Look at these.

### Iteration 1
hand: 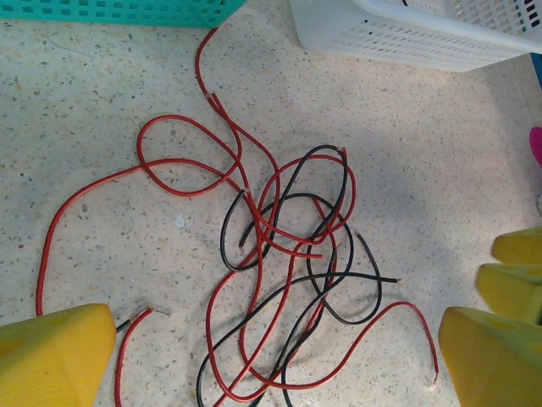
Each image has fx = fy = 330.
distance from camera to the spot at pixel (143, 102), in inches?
9.9 inches.
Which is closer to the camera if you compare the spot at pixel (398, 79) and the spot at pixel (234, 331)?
The spot at pixel (234, 331).
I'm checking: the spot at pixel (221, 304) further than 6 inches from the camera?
Yes.
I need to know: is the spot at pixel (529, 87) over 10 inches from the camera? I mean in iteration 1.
Yes.
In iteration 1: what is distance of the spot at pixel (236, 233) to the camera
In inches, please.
10.4 inches.

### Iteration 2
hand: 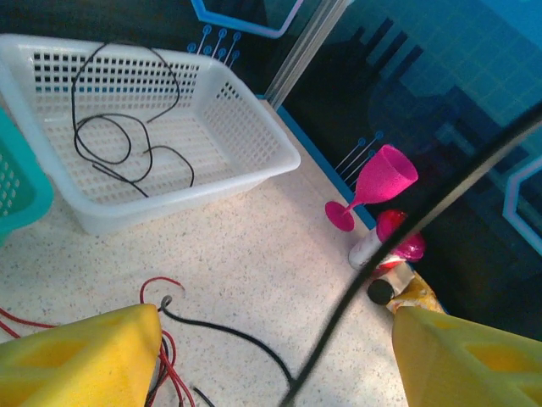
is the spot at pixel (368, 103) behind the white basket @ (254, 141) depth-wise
Yes.
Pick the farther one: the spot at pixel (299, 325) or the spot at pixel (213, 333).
The spot at pixel (299, 325).

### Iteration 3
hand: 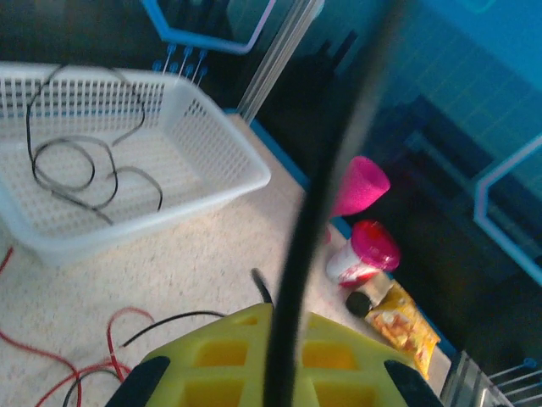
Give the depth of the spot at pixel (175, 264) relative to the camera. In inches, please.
17.8 inches.

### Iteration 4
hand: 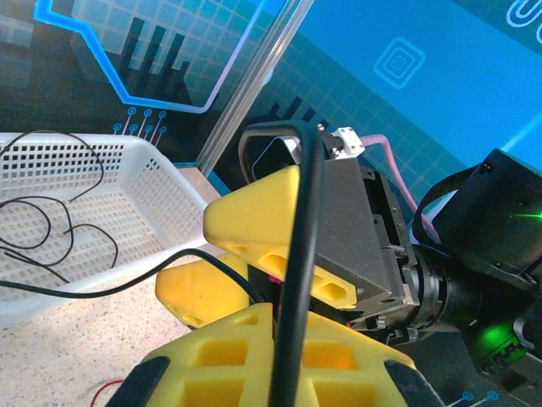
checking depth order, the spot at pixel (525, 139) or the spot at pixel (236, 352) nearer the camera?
The spot at pixel (236, 352).
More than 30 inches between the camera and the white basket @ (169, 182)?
No.
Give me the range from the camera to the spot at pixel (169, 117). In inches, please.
28.5 inches.

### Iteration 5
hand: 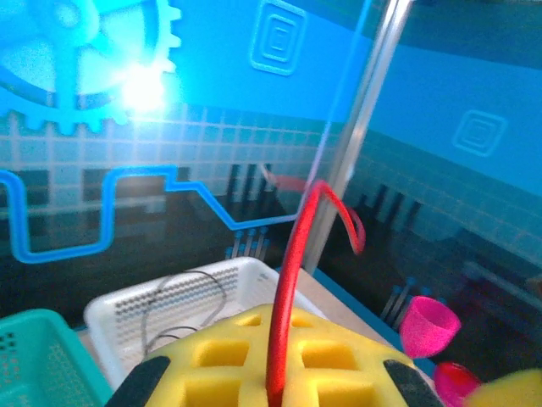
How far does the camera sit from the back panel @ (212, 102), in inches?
21.9 inches.
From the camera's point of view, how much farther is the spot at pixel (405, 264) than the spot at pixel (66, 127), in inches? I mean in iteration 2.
6.0 inches.
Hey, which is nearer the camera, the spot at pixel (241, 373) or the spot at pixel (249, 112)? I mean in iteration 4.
The spot at pixel (241, 373).
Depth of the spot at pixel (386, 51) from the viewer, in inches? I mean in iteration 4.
24.9 inches.
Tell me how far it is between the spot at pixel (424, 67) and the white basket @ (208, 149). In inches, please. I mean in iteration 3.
16.4 inches.
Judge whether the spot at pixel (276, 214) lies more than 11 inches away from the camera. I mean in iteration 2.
Yes.
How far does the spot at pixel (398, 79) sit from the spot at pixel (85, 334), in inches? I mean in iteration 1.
16.4 inches.
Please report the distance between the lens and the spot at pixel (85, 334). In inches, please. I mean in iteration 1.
3.2 inches.
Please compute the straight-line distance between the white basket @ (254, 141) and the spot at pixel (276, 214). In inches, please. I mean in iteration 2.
5.2 inches.
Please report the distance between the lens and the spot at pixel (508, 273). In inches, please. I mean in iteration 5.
23.6 inches.
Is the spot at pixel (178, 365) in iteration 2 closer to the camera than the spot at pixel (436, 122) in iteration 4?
Yes.
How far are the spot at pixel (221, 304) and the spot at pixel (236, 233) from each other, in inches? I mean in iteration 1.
2.2 inches.
